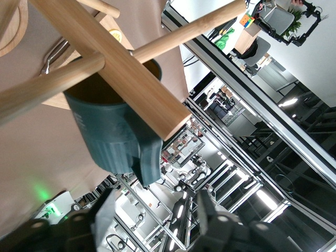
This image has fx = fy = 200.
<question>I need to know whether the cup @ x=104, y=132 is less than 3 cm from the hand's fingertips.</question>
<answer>no</answer>
